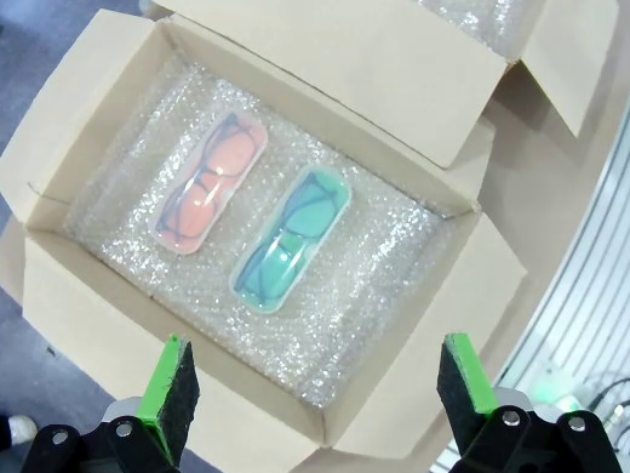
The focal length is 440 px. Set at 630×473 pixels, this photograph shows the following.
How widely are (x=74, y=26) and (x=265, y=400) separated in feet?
5.469

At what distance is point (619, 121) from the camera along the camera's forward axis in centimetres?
48.2

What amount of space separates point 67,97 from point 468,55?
41.2cm

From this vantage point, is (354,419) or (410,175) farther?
(410,175)

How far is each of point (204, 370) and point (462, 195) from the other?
0.927ft

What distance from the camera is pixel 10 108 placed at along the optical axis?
1.380m

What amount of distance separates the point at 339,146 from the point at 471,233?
0.173m

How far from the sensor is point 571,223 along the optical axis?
0.474m

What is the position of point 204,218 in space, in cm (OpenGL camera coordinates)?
(-12.0, 1.9, -46.6)

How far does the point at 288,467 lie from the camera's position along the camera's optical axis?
0.361 meters

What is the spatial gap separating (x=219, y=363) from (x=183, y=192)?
0.620 ft

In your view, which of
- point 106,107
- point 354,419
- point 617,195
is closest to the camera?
point 354,419

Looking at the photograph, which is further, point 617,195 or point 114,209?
point 617,195

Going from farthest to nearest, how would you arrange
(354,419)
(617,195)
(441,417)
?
1. (617,195)
2. (441,417)
3. (354,419)

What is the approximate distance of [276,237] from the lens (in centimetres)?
46.3

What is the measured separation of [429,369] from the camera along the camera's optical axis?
1.240ft

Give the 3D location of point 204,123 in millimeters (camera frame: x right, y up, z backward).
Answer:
(-124, 127, -471)

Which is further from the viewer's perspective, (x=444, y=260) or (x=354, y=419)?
(x=444, y=260)

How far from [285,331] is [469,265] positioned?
204 mm

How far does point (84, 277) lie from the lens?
38.2cm

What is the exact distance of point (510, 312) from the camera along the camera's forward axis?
1.531 ft

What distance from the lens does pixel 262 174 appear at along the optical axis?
1.537 ft

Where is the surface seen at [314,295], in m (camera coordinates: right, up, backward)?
(0.000, -0.062, -0.463)
